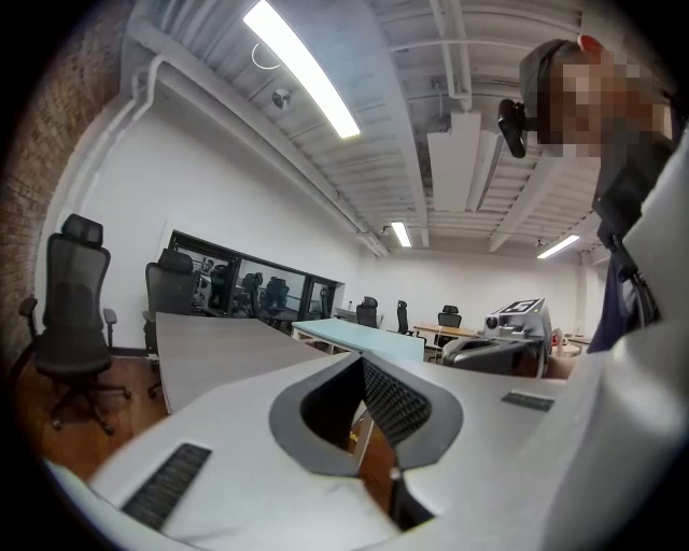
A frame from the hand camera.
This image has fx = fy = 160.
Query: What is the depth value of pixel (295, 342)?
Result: The depth is 0.92 m.
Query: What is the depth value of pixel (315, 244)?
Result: The depth is 2.98 m.
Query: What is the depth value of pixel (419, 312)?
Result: The depth is 3.74 m.
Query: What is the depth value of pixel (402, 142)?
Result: The depth is 1.34 m.
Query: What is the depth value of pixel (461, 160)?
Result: The depth is 1.31 m.
